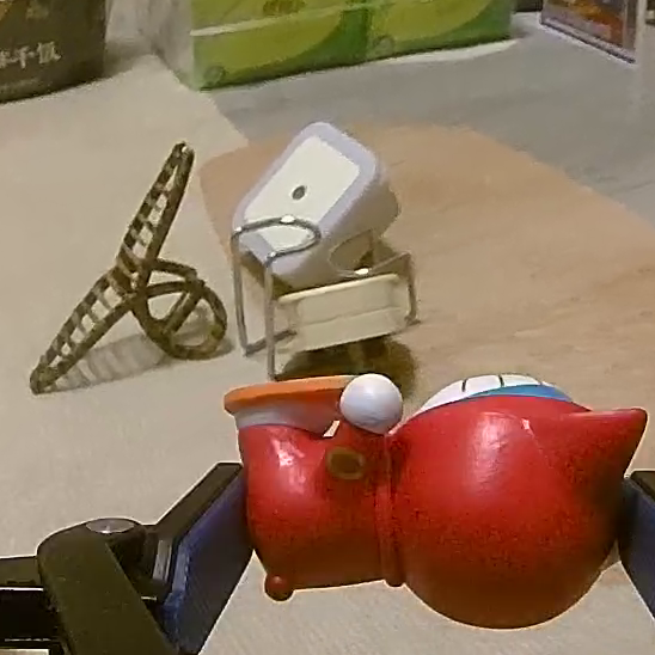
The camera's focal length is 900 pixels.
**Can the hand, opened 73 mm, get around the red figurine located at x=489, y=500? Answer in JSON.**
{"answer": true}

